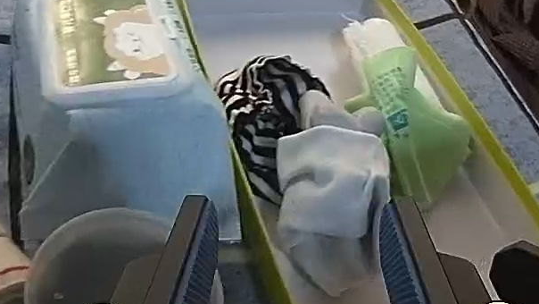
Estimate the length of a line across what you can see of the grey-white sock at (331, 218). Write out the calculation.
Actual size ≈ 8.2 cm
Opposite edges: (329, 296), (335, 125)
Apparent size = √((335 - 329)² + (296 - 125)²) = 171 px
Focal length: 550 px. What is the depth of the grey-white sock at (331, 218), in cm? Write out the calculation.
Distance from the camera = focal length × actual size / apparent size = 550 × 8.2 / 171 = 26.4 cm
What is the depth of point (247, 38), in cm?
37.0
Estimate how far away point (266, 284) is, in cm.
23.9
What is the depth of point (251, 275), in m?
0.249
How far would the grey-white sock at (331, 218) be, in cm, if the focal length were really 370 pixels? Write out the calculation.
Distance from the camera = focal length × actual size / apparent size = 370 × 8.2 / 171 = 17.7 cm
